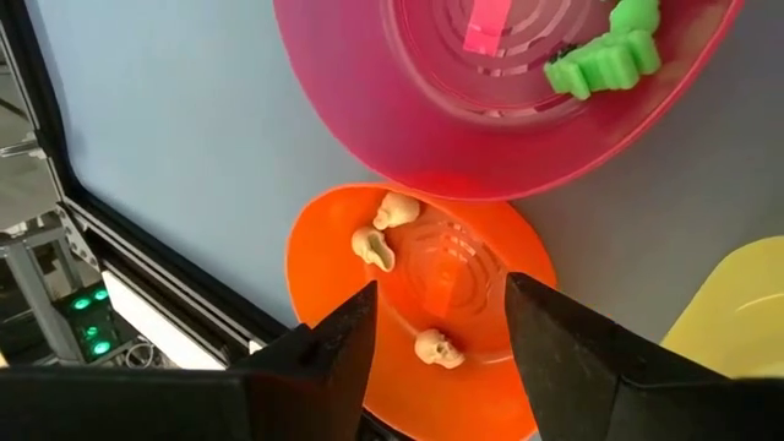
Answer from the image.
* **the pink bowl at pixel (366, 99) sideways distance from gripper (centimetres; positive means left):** +2
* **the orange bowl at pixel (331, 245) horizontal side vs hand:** left
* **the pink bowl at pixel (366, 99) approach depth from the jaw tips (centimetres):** 5
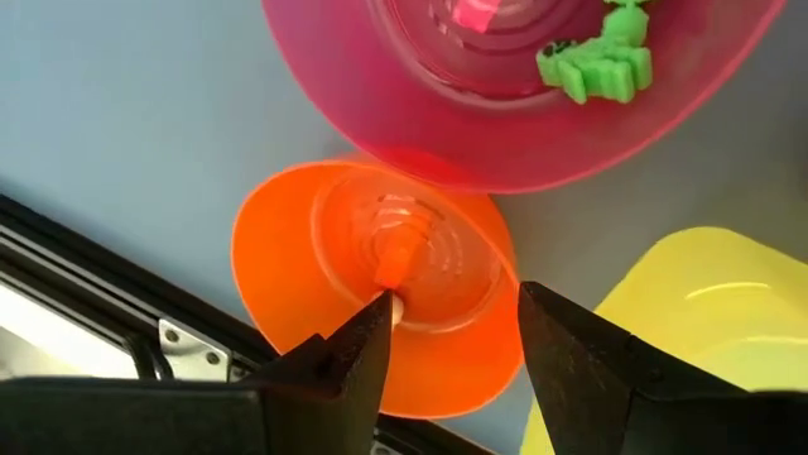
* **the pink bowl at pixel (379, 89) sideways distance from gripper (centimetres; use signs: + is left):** +2
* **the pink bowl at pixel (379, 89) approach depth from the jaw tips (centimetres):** 5
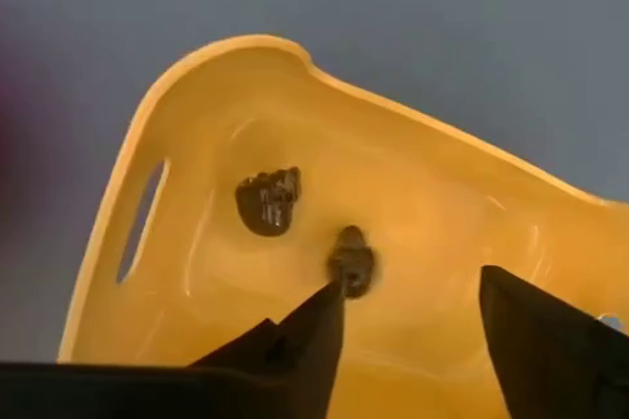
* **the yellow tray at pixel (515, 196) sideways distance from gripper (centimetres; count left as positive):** -5
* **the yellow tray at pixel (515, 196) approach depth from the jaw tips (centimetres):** 5
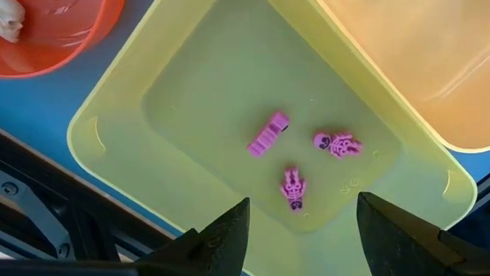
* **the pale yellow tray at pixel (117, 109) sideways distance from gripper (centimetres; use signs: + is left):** +10
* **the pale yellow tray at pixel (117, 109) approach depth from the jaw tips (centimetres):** 7
